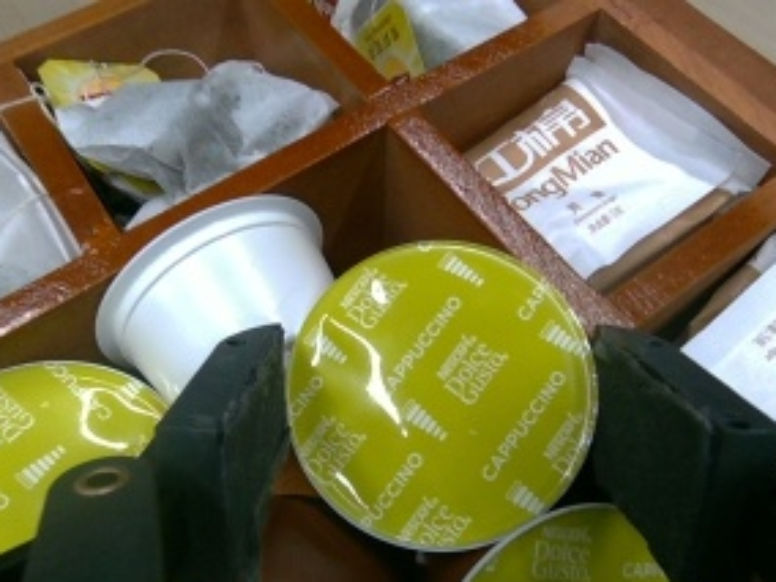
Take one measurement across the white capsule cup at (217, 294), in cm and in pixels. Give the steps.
Real size ≈ 4.6 cm
Edge pixels: (96, 330), (325, 264)
Size in the image = √((325 − 96)² + (330 − 264)²) = 238 px
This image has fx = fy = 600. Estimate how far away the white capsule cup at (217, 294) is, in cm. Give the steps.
Depth = focal length × real size / size in the image = 600 × 4.6 / 238 = 11.6 cm
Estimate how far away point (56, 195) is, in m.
0.116
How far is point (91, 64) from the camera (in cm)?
14.0
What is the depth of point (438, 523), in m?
0.095
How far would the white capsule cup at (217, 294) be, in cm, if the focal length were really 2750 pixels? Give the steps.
Depth = focal length × real size / size in the image = 2750 × 4.6 / 238 = 53.2 cm
